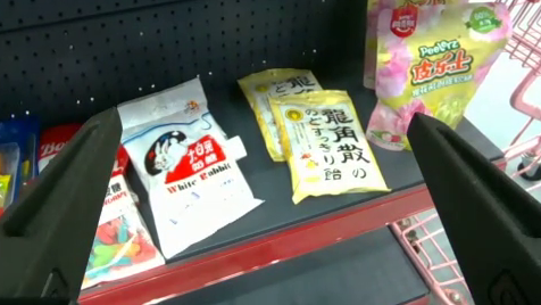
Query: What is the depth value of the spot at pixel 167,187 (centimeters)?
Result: 45.4 cm.
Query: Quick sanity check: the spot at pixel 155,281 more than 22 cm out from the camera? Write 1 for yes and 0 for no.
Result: 1
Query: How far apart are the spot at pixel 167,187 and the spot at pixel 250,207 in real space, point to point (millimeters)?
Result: Roughly 107 mm.
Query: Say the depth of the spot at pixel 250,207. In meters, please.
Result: Roughly 0.476 m.
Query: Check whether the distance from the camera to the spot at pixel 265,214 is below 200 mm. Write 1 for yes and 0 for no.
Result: 0
